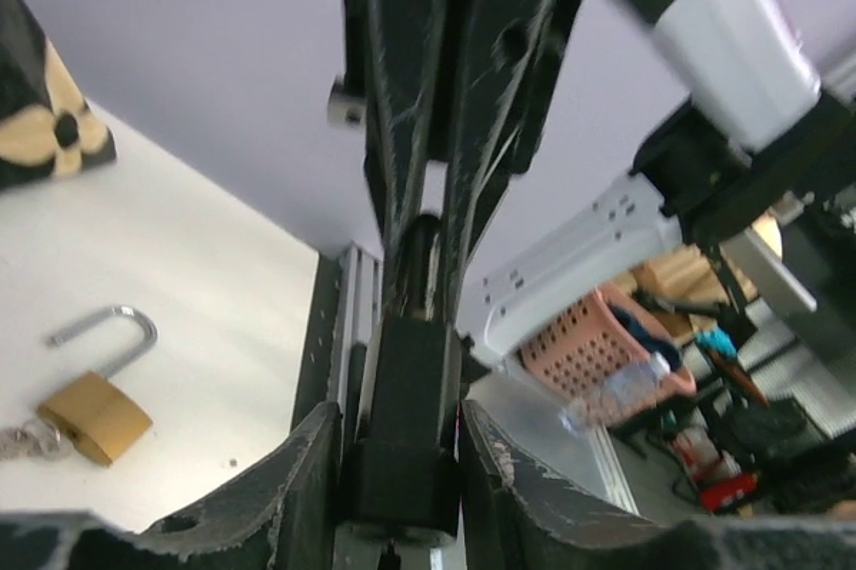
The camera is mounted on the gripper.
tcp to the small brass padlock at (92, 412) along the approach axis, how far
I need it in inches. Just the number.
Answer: 4.4
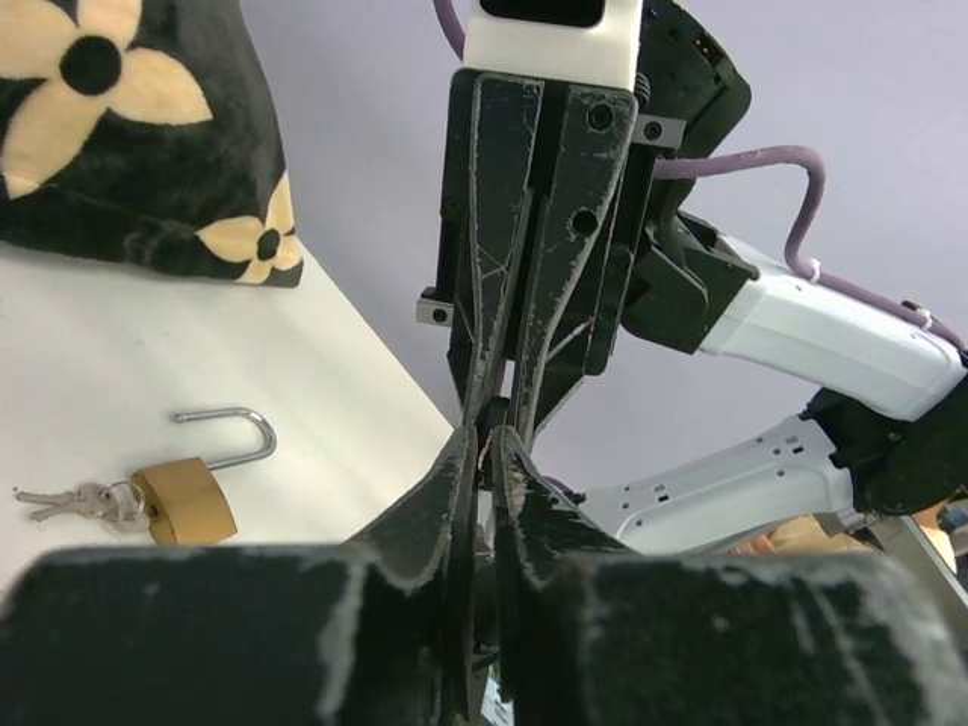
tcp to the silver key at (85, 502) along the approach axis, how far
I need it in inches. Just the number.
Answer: 2.5
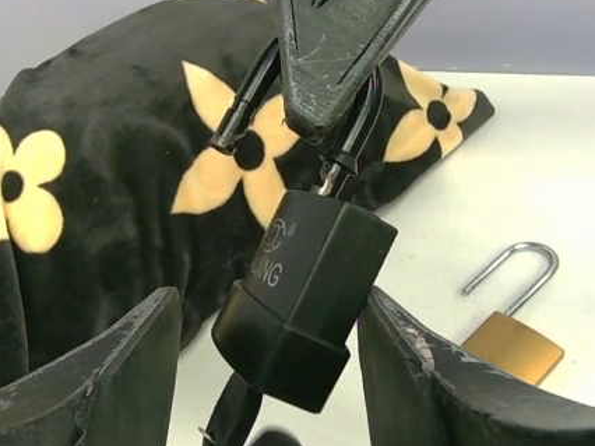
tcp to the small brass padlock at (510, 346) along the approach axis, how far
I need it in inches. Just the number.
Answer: 3.9
